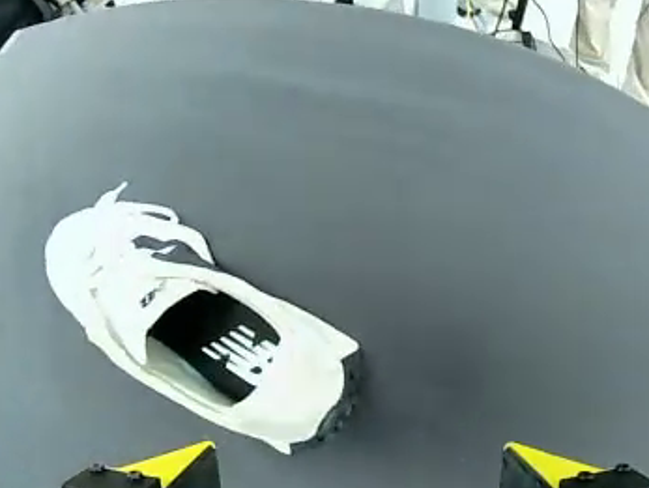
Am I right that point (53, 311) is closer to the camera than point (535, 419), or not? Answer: no
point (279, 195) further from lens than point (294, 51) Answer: no
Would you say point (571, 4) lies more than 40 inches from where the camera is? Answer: yes
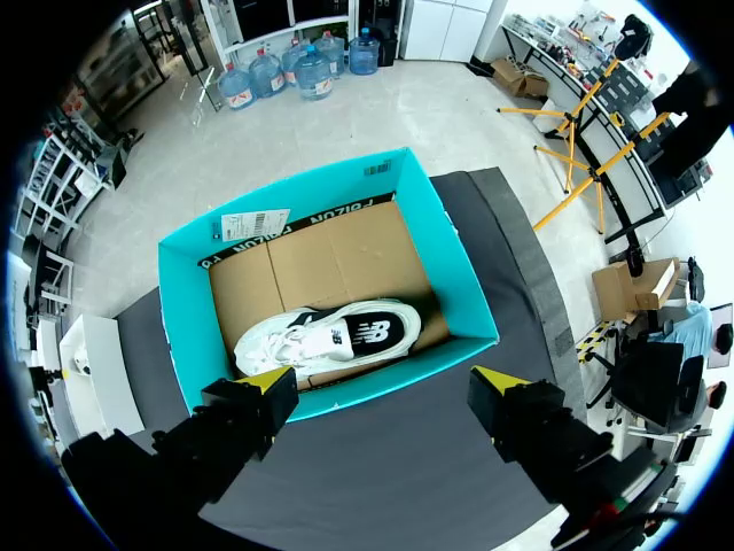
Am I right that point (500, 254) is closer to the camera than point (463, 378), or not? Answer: no
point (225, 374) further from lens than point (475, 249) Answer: no
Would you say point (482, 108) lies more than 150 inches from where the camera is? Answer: no
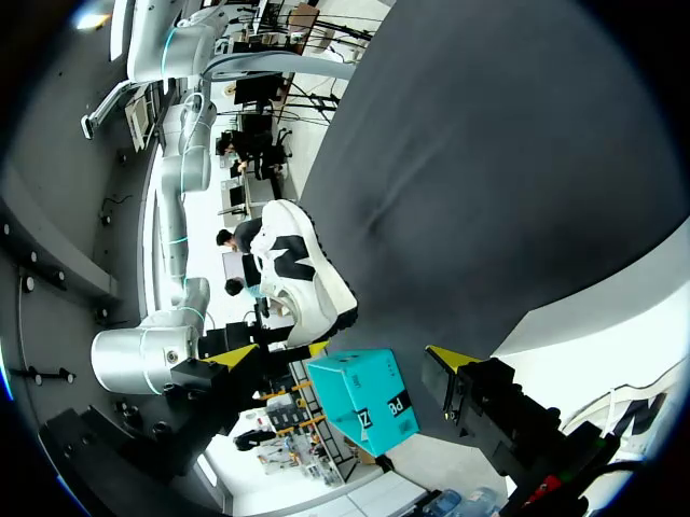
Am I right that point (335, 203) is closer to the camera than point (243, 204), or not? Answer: yes
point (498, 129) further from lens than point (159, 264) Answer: no
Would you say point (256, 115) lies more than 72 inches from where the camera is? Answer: yes
